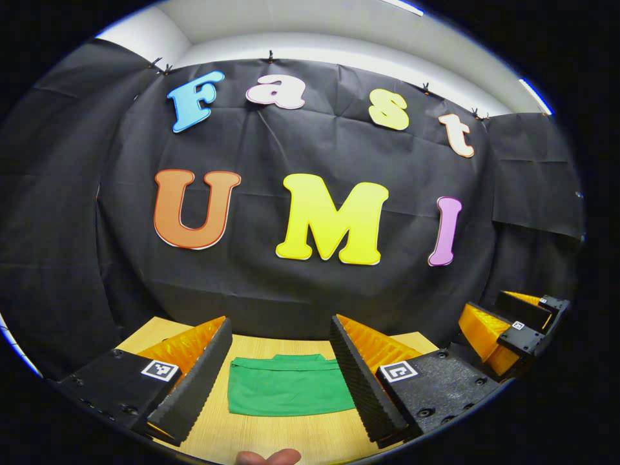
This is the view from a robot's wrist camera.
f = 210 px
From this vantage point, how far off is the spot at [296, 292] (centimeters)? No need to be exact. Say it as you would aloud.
sixty-three centimetres
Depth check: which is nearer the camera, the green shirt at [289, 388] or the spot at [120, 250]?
the green shirt at [289, 388]
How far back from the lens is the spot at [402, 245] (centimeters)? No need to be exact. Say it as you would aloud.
sixty-five centimetres
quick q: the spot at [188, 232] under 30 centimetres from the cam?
no
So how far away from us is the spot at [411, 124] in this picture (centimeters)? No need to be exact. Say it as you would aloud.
sixty-six centimetres
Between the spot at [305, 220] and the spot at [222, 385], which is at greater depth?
the spot at [305, 220]
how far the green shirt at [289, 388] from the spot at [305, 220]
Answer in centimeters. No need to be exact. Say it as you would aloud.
fifty-five centimetres
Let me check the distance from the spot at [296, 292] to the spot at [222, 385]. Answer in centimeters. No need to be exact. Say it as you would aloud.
forty centimetres
